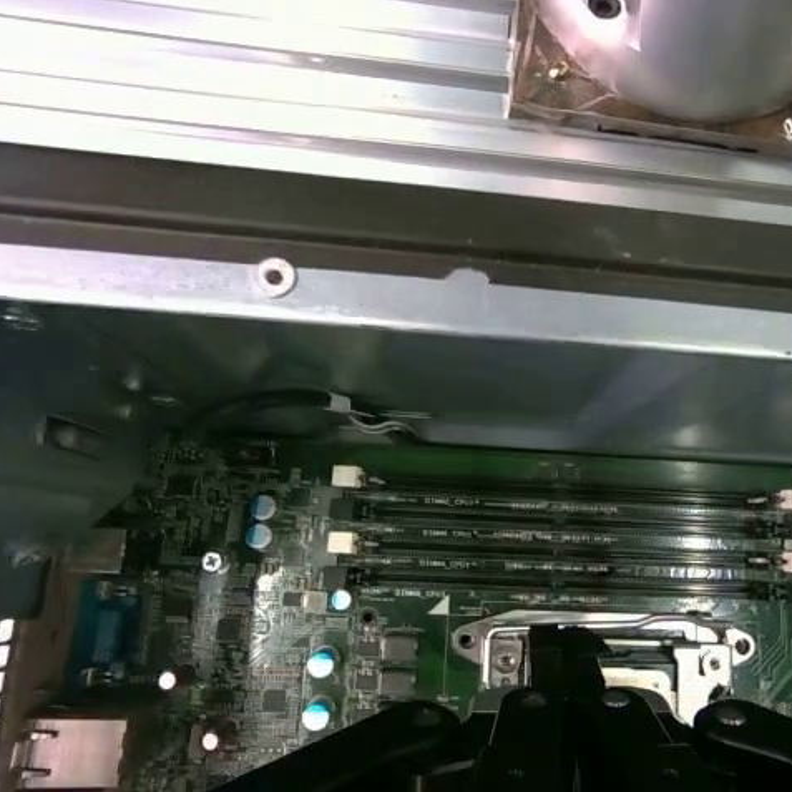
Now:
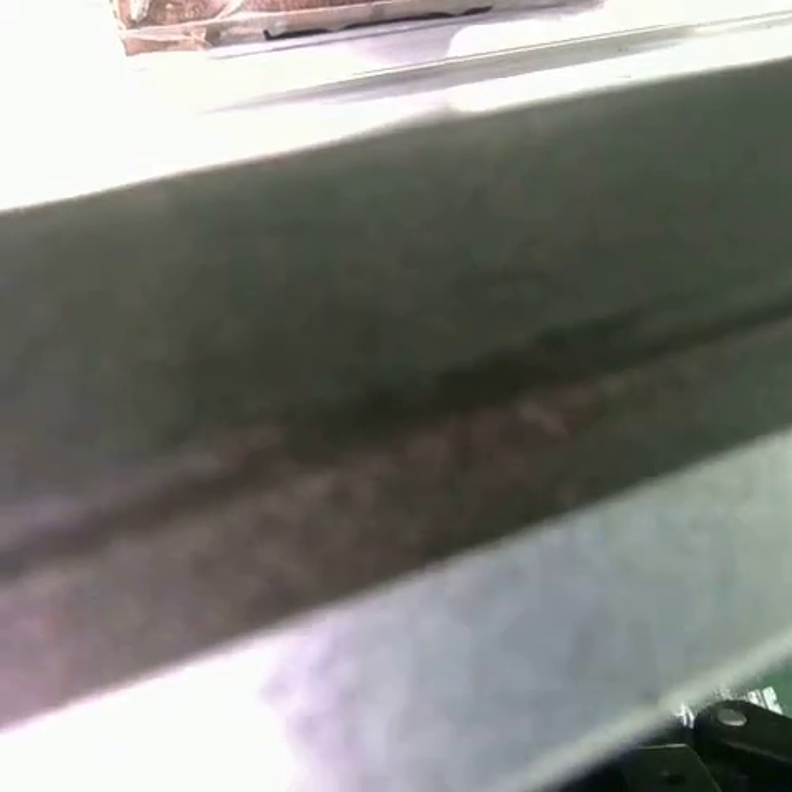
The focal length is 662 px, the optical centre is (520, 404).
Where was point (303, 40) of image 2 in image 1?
[620, 137]
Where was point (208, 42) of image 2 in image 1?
[560, 122]
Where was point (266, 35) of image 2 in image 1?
[598, 128]
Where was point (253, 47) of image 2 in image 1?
[586, 132]
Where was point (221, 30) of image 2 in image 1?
[572, 118]
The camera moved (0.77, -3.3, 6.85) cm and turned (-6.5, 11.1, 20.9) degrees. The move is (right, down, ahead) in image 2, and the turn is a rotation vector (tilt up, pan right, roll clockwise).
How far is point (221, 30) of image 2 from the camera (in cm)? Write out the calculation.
Match in image 1: (572, 118)
Lens distortion: small
Corrected for the turn = (572, 118) rotated by (6.5, -11.1, -20.9) degrees = (317, 43)
Disparity in x = 317 − 221 = 96 px
Pixels from centre = 317 − 520 = -203 px
Depth = (focal length × move right − pixels from centre × move ahead) / disparity = (662 × 0.77 − (-203) × 6.85) / 96 = (509.74 − (-1390.55)) / 96 = 1900.29 / 96 = 19.8 cm
